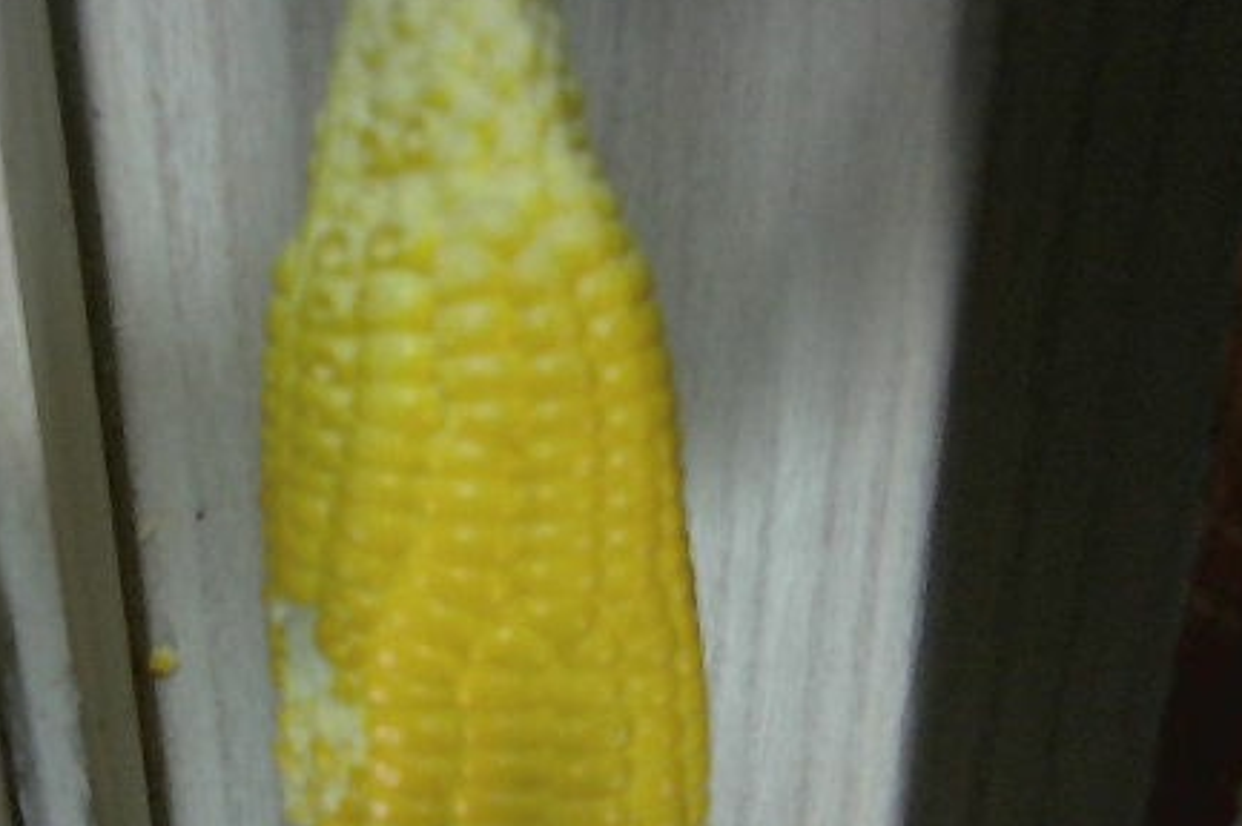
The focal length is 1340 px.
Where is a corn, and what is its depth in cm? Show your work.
Pixel: (486, 623)
Edges: (264, 510), (678, 478)
Size in the image = √((678 - 264)² + (510 - 478)²) = 415 px
True size ≈ 4.0 cm
Distance = focal length · true size / size in the image = 1340 · 4.0 / 415 = 12.9 cm
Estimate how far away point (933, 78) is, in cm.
18.7
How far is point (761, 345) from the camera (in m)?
0.200
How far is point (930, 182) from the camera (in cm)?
19.3
